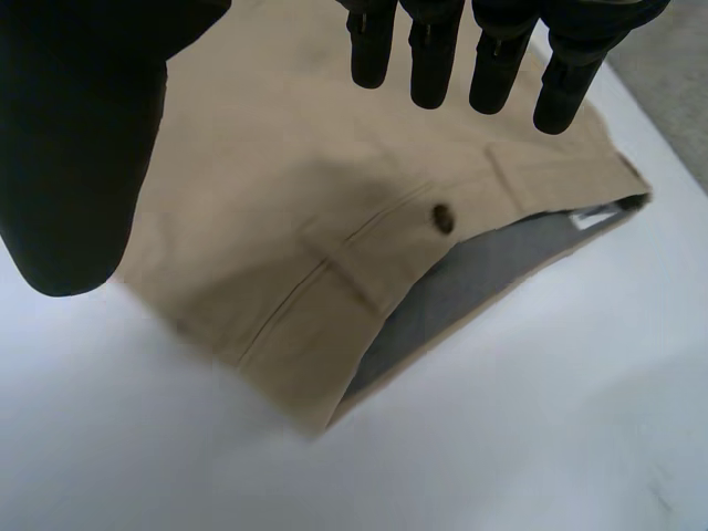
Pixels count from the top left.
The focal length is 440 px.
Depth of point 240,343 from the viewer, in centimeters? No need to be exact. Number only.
19
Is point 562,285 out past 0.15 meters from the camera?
yes
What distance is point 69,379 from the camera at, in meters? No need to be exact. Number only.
0.16
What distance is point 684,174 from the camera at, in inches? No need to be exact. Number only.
20
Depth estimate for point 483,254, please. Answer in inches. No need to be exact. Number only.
11
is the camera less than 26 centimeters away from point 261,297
yes
